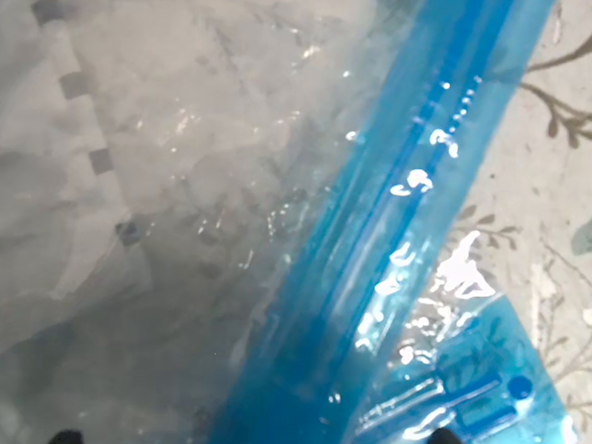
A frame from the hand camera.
Prompt: Distance, the surface at [135, 229] to the surface at [470, 440]? I need it in centimeters. Leave out the unit.
Response: 9.7

Prompt: Give me the range from the camera to the surface at [275, 78]. I need it in centimeters. Leave out the unit.
Response: 12.4

Prompt: Can you estimate how far the surface at [553, 81] is from the surface at [327, 63]? I need it in centimeters. Leave out the unit.
Response: 5.7

Prompt: What's the distance from my viewpoint to the surface at [470, 440]? I need it in centimeters. Leave out the unit.
Response: 13.4

Prompt: From where this photo was taken, how far away is the surface at [135, 229]? I need it in centimeters. Leave out the unit.
Response: 12.4

Prompt: Between the surface at [463, 16] and the surface at [275, 78], how far is it? I need it in centimeters. Leave out the unit.
Response: 4.9

